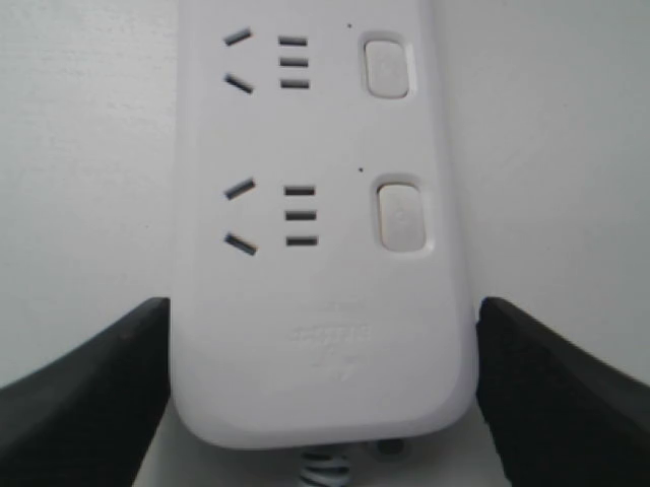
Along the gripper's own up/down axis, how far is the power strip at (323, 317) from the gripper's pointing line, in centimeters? up by 1.1
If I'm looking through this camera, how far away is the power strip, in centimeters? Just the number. 11.4
